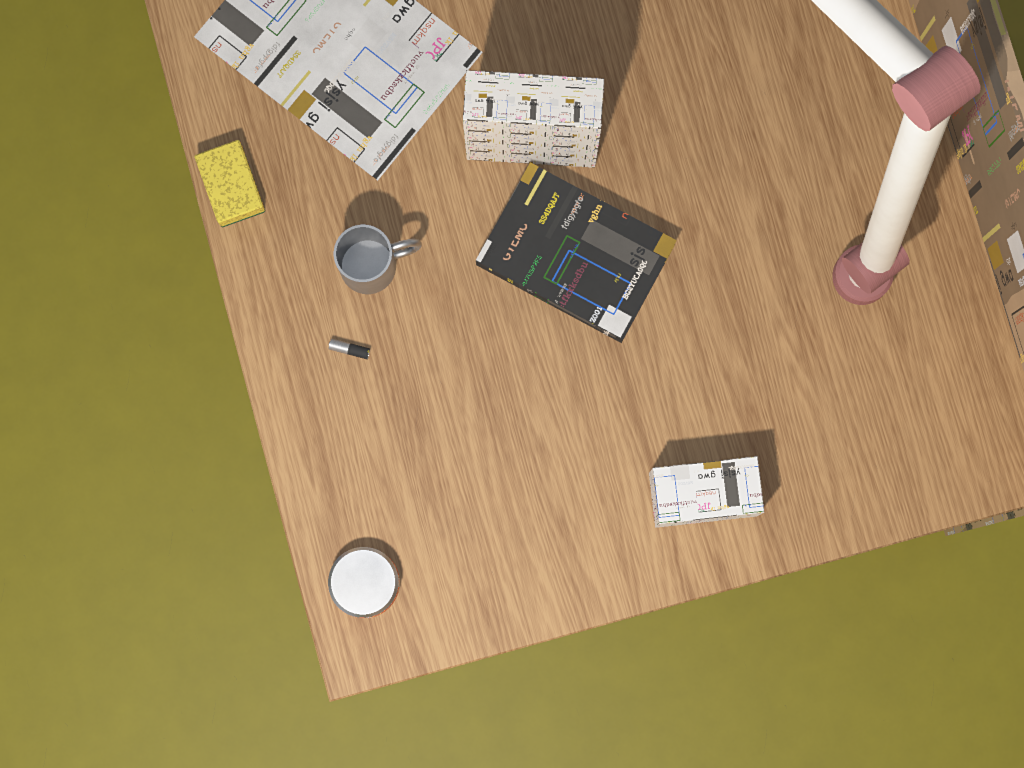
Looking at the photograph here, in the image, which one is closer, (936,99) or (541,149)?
(936,99)

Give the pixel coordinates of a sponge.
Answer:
(229, 183)

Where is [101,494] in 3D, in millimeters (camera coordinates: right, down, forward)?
(-644, 173, 3296)

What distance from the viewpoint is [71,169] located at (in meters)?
3.361

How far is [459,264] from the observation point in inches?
102.59

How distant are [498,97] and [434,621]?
2.089 ft

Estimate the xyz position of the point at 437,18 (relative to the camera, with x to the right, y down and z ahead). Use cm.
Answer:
(-9.4, -46.0, 264.5)

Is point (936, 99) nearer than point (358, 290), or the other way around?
point (936, 99)

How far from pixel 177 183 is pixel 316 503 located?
963mm

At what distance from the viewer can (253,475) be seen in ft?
10.825

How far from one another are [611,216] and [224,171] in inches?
18.89

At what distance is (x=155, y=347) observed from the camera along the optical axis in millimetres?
3325

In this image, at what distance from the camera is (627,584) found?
255.6 cm

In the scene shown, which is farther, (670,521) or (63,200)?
(63,200)

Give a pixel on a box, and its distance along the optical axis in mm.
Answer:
(706, 492), 2490 mm

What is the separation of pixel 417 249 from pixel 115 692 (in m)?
1.068

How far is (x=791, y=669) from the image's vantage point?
326.0 cm

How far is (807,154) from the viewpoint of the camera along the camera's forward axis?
8.603 feet

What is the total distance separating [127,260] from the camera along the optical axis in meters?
3.343
